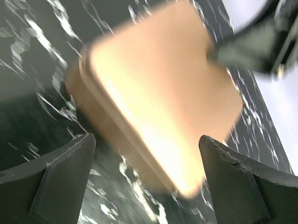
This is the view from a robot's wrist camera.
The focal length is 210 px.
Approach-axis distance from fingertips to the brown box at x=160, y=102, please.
Still 2.5 inches.

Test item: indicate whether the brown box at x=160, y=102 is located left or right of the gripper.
Right, that's it.

